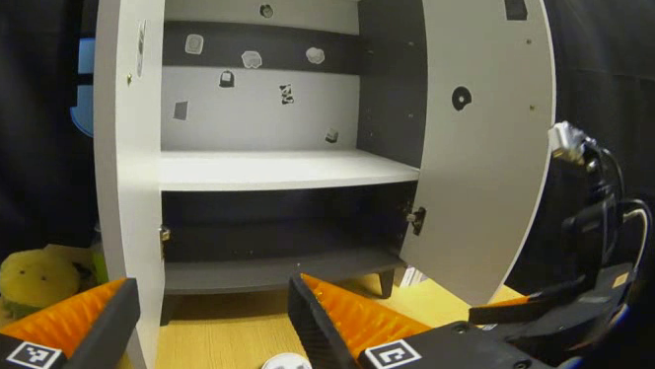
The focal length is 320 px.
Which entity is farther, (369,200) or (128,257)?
(369,200)

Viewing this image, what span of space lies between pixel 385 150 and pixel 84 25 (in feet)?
2.643

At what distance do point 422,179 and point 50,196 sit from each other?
87.4cm

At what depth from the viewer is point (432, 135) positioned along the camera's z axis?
555mm

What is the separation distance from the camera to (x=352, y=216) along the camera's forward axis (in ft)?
2.655

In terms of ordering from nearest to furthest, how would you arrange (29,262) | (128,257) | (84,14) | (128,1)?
(128,1)
(128,257)
(29,262)
(84,14)

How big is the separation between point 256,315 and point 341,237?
25.8 centimetres

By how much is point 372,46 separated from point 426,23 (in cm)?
20.3

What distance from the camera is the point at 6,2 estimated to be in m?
0.347

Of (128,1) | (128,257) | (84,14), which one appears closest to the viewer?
(128,1)

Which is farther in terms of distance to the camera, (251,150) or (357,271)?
(251,150)

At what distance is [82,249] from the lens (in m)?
0.632

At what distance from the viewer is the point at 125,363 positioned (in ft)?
1.187

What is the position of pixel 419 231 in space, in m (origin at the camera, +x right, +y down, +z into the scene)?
(0.182, 0.103, 0.587)

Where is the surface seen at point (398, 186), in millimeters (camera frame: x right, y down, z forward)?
(149, 10, 651)

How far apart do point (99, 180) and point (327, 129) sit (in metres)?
0.648

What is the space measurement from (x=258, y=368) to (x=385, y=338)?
0.455 meters

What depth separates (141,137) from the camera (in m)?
0.227

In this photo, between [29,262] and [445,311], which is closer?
[29,262]

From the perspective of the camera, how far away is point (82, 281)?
1.689ft

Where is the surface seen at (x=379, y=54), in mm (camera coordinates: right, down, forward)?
(139, -324, 672)

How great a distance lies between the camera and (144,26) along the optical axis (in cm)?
19.9

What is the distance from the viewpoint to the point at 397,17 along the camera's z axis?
0.590 meters
